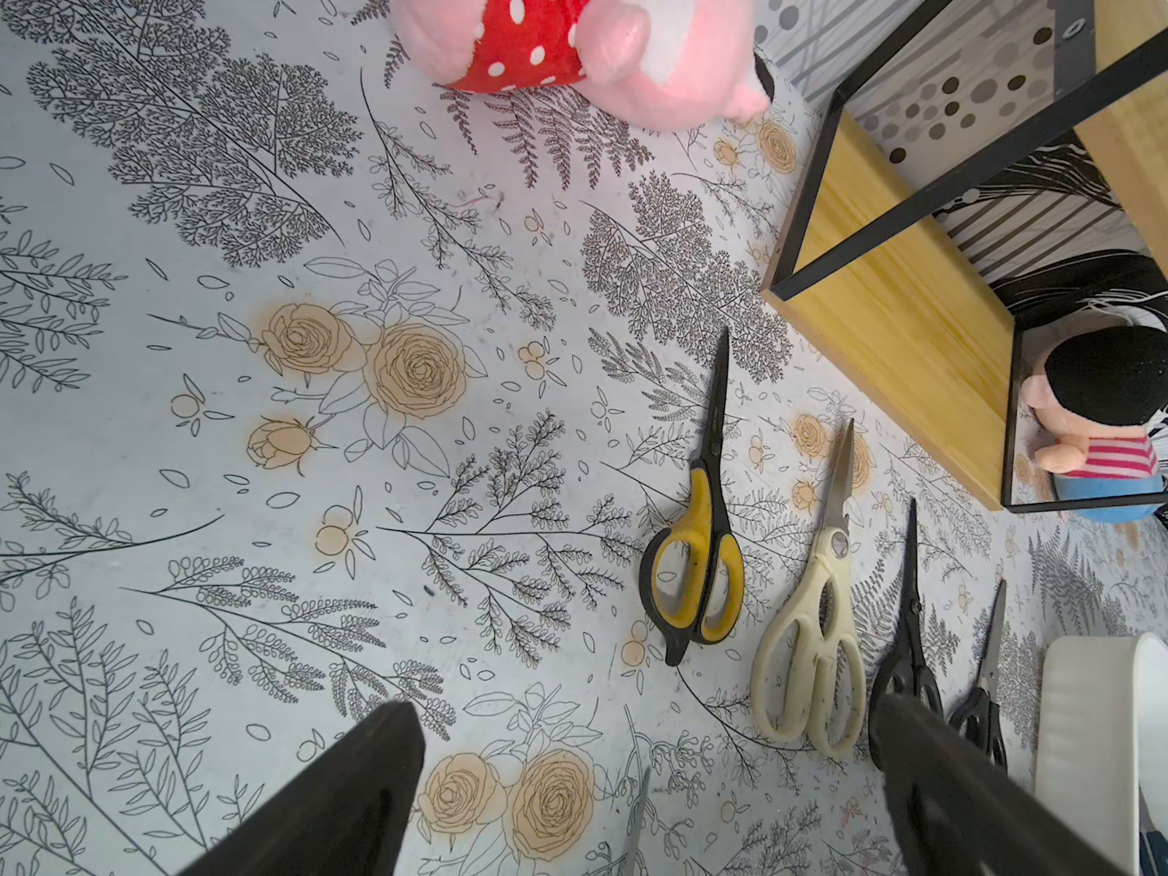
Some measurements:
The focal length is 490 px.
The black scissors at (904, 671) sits 32.2 centimeters from the camera.
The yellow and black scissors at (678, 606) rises 1.6 centimeters from the table.
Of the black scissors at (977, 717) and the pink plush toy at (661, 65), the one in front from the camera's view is the pink plush toy.
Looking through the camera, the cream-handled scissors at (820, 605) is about 30.4 centimeters away.
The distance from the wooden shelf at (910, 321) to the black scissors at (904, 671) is 24.3 centimeters.
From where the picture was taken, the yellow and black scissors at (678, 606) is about 25.3 centimeters away.
